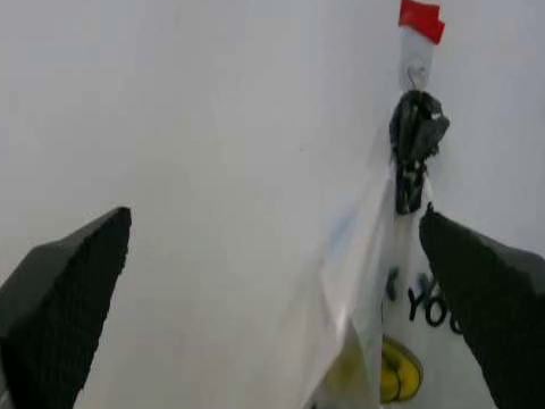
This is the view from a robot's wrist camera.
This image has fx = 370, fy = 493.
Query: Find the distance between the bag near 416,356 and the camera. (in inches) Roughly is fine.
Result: 19
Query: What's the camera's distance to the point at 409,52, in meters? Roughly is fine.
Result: 0.47
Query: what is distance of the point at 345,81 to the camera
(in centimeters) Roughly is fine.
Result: 46
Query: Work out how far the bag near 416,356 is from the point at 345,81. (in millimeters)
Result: 273
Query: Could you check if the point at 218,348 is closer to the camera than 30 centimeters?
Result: No
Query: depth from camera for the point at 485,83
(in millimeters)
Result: 494
